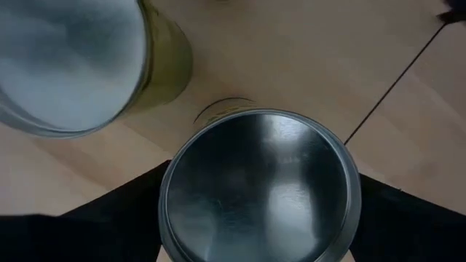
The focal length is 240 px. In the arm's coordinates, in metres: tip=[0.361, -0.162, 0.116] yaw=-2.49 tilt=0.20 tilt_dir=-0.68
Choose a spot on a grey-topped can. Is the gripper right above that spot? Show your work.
Grey-topped can: at (258, 189)
Where the gripper would land: (256, 174)
Gap right in the picture ≈ -0.001 m
Gap up in the picture ≈ 0.004 m
Picture right, in the arm's axes = (cos(yaw), sin(yaw)) = (cos(-2.49), sin(-2.49)) = (-0.795, -0.606)
Picture up, in the arm's axes = (-sin(yaw), cos(yaw)) = (0.606, -0.795)
Move = gap right × picture right + gap up × picture up = -0.001 × (-0.795, -0.606) + 0.004 × (0.606, -0.795) = (0.003, -0.003) m
Goal = tip + move = (0.361, -0.162) + (0.003, -0.003) = (0.364, -0.165) m
Distance to move = √(0.003² + (-0.003)²) = 0.004 m
Lined up (within 0.02 m)? 0.004 < 0.02, so yes
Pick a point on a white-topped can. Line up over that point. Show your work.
White-topped can: at (65, 58)
Where the gripper would land: (256, 174)
Gap right in the picture ≈ -0.069 m
Gap up in the picture ≈ 0.050 m
Picture right, in the arm's axes = (cos(yaw), sin(yaw)) = (cos(-2.49), sin(-2.49)) = (-0.795, -0.606)
Picture up, in the arm's axes = (-sin(yaw), cos(yaw)) = (0.606, -0.795)
Move = gap right × picture right + gap up × picture up = -0.069 × (-0.795, -0.606) + 0.050 × (0.606, -0.795) = (0.085, 0.002) m
Goal = tip + move = (0.361, -0.162) + (0.085, 0.002) = (0.446, -0.160) m
Distance to move = √(0.085² + 0.002²) = 0.085 m
Already lined up (within 0.02 m)? 0.085 ≥ 0.02, so no
